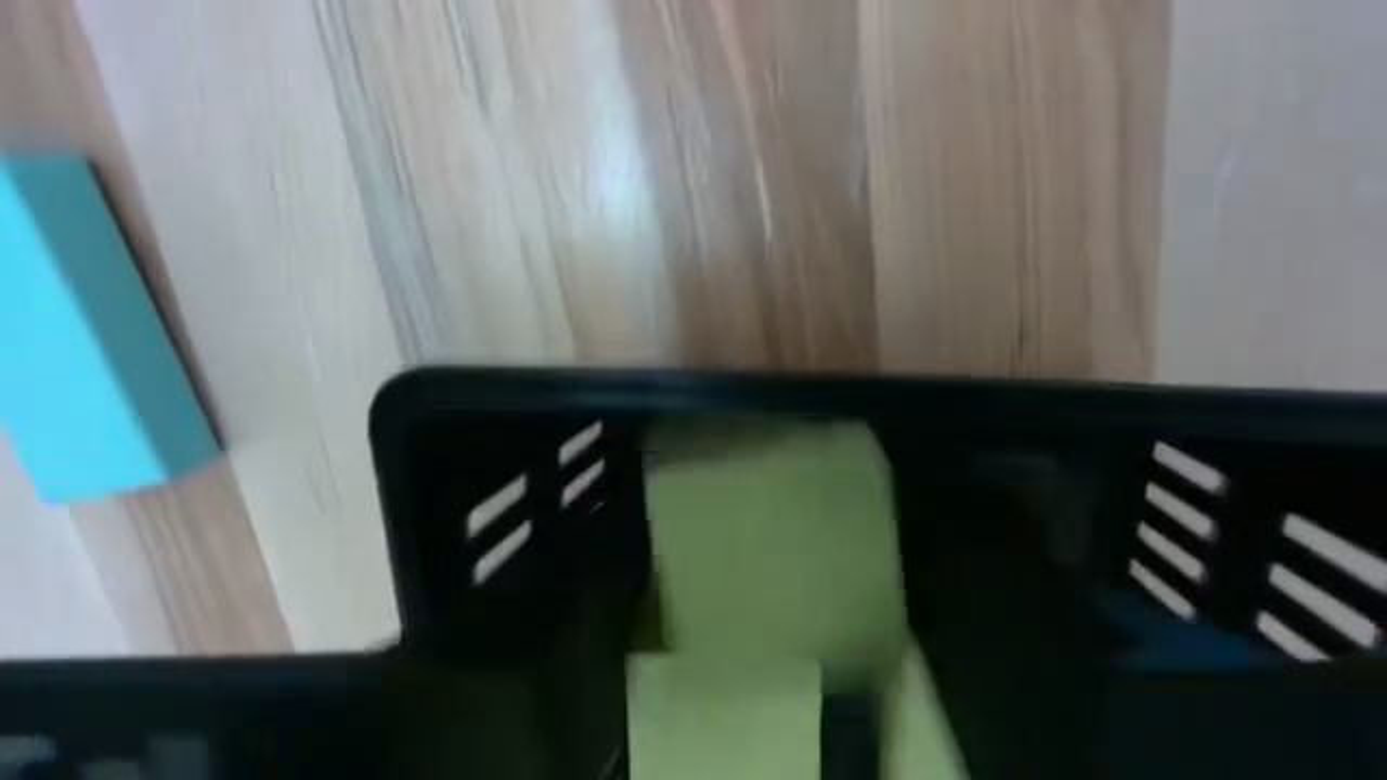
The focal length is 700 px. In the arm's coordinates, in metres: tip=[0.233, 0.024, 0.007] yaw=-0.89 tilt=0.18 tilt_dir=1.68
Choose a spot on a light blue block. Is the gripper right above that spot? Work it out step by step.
Light blue block: pixel (102, 421)
Spot straight below the gripper: (765, 519)
Offset right in the image ≈ -0.122 m
Offset up in the image ≈ 0.010 m
Image right, in the arm's axes = (cos(yaw), sin(yaw)) = (cos(-0.89), sin(-0.89)) = (0.629, -0.777)
Image up, in the arm's axes = (-sin(yaw), cos(yaw)) = (0.777, 0.629)
Move = offset right * image right + offset up * image up = -0.122 * (0.629, -0.777) + 0.010 * (0.777, 0.629) = (-0.069, 0.101) m
Goal = tip + move = (0.233, 0.024) + (-0.069, 0.101) = (0.164, 0.125) m
Distance to move = sqrt((-0.069)^2 + 0.101^2) = 0.122 m
Lined up (within 0.02 m)? 0.122 >= 0.02, so no
